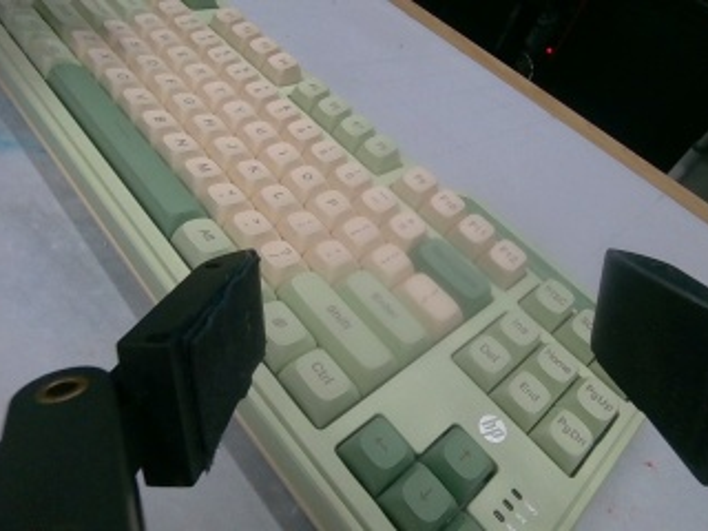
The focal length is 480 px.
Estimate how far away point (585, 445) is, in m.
0.165
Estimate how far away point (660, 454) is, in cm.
21.4
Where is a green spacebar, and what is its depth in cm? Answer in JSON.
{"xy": [164, 198], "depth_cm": 18.7}
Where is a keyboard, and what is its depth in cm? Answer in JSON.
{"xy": [434, 414], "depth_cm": 16.3}
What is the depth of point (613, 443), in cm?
17.5
